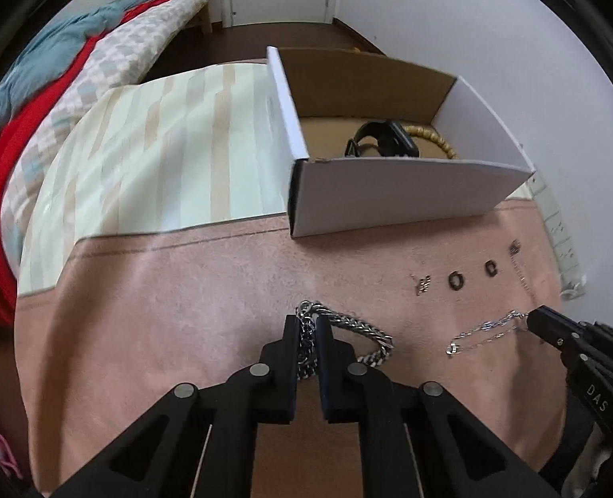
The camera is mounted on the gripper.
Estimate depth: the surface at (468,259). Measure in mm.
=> 162 mm
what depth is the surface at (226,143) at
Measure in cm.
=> 17.1 cm
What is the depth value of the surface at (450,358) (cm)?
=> 13.1 cm
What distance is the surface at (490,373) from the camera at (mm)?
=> 128 mm
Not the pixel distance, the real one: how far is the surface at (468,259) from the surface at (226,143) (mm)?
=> 210 mm
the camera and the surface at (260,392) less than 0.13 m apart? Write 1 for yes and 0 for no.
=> 1
